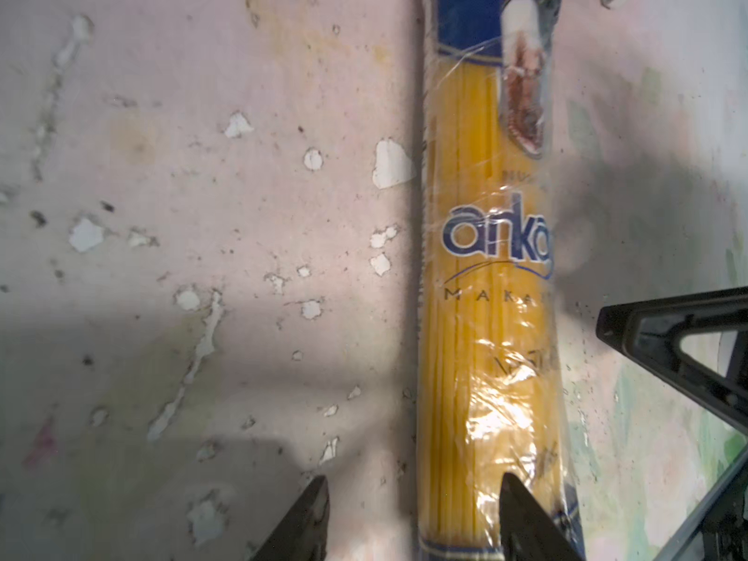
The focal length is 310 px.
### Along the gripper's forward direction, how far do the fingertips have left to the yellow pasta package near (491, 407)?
That'd be 1.5 centimetres.

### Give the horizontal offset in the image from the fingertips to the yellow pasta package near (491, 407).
Roughly 2.5 centimetres right.

